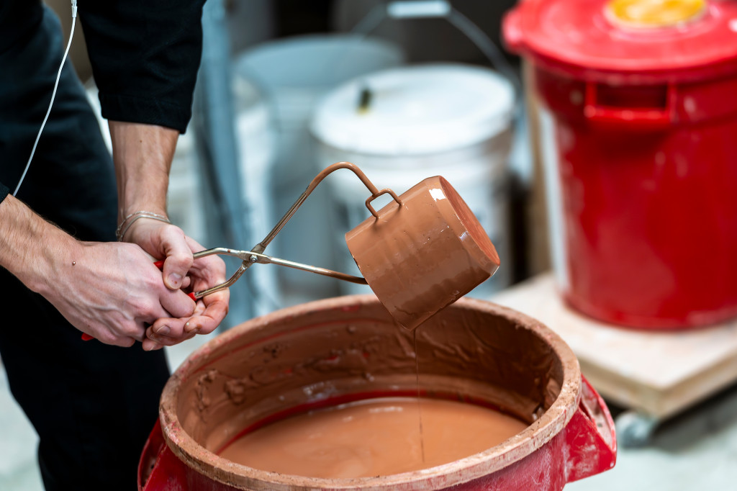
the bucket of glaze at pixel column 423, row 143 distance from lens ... 1.8 m
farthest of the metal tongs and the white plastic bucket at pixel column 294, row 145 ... the white plastic bucket
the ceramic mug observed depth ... 1.1 m
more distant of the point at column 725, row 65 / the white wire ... the point at column 725, row 65
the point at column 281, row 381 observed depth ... 1.3 m
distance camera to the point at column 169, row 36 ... 1.2 m
